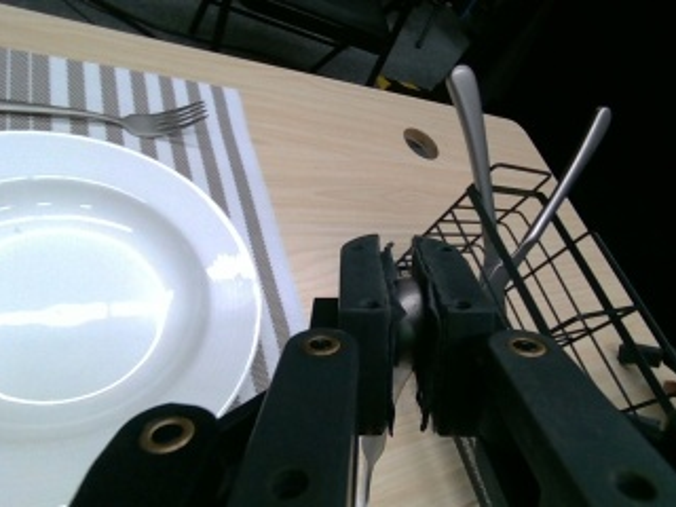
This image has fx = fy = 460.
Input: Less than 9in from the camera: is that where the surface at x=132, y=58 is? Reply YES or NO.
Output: NO
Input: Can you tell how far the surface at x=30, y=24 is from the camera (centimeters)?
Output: 37.7cm
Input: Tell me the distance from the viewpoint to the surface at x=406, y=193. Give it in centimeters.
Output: 47.4cm
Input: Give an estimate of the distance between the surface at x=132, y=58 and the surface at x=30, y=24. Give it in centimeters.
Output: 7.4cm
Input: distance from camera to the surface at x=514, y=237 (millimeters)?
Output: 519mm
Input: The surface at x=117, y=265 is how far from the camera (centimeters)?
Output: 29.0cm
